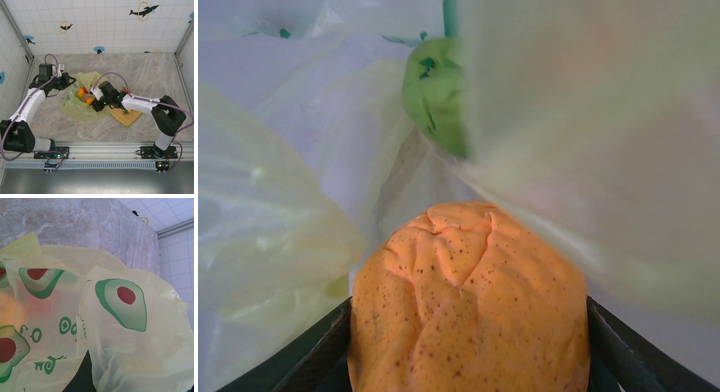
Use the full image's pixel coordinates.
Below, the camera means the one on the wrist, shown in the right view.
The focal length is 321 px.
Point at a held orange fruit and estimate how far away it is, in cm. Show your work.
Position in the image: (468, 278)
Endpoints: (353, 296), (586, 296)
Size in pixels = 586 - 353 = 233 px
Actual size ~ 6.2 cm
Depth = focal length * actual size / size in pixels = 321 * 6.2 / 233 = 8.5 cm
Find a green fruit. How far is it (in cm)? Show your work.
Position in the image: (435, 102)
Endpoints: (402, 98), (461, 95)
Size in pixels = sqrt((461 - 402)**2 + (98 - 95)**2) = 59 px
Actual size ~ 3.1 cm
Depth = focal length * actual size / size in pixels = 321 * 3.1 / 59 = 16.9 cm
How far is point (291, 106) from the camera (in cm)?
27.6
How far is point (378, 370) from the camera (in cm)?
6.6
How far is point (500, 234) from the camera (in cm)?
9.0
